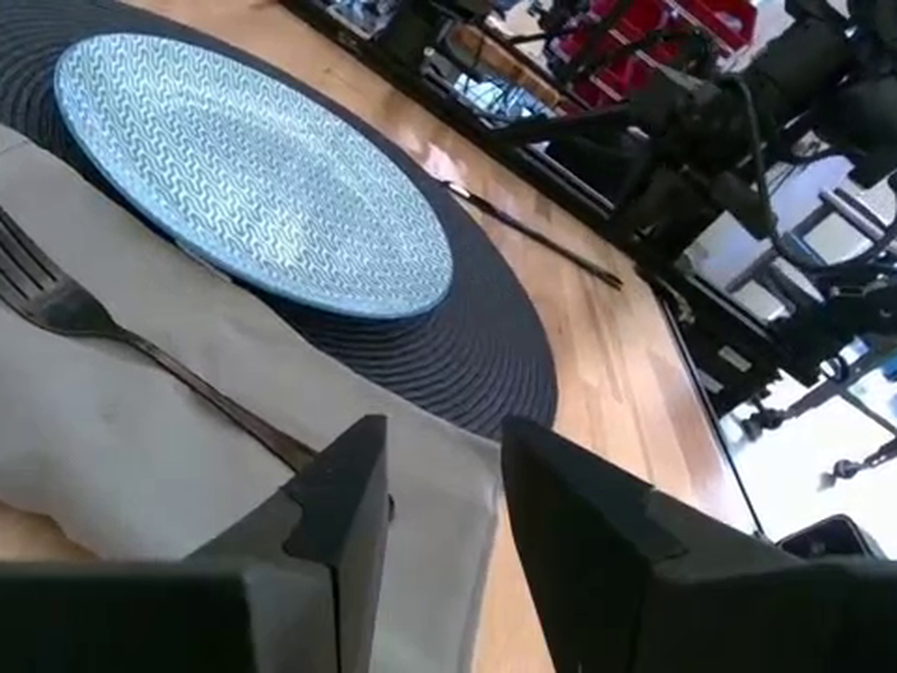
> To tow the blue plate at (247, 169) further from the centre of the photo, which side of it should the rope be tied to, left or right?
Left
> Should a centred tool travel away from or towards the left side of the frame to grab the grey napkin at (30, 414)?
Towards
